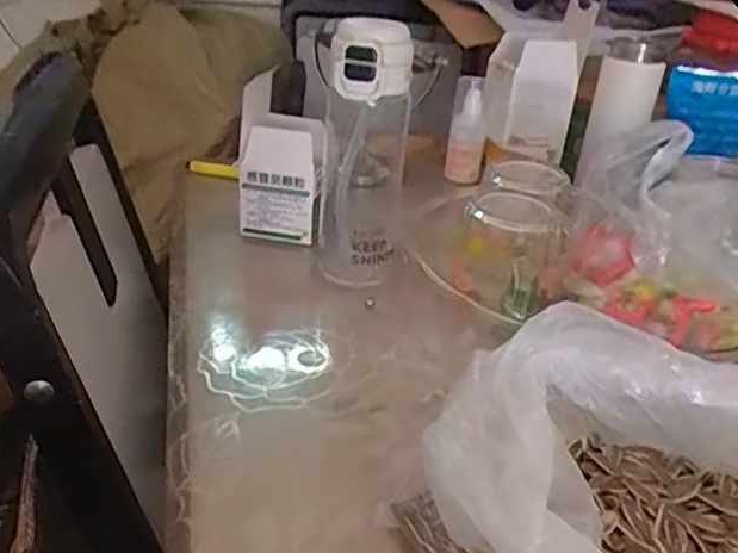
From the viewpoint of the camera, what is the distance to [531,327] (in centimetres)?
37.3

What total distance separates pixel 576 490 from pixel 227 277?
0.470 metres

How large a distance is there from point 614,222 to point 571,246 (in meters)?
0.045

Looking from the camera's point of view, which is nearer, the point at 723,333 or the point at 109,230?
the point at 723,333

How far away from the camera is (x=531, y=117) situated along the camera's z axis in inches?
33.92

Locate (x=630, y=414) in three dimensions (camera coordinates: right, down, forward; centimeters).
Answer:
(14.1, 7.4, 37.8)

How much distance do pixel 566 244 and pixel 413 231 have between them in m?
0.199

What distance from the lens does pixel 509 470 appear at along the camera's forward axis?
299mm

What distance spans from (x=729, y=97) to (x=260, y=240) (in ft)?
2.114

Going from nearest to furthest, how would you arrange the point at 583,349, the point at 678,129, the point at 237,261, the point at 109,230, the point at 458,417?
the point at 458,417
the point at 583,349
the point at 678,129
the point at 237,261
the point at 109,230

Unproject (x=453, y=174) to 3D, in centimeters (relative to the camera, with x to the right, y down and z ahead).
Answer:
(11.3, -13.6, 92.9)

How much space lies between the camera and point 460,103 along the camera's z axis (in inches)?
36.04

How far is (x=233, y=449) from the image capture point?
42.8 cm

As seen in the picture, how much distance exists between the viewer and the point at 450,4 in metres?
1.530

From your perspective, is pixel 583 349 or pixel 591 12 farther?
pixel 591 12

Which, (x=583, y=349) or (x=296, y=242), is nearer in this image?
(x=583, y=349)

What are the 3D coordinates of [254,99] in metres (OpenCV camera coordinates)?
(-0.113, -0.174, 0.677)

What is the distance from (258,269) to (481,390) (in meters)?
0.415

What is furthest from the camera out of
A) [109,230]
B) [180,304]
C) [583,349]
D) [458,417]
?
[109,230]

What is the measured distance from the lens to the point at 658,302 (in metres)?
0.571

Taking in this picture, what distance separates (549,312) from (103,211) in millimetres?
602

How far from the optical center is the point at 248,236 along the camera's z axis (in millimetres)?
718

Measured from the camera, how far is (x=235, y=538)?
1.203 feet
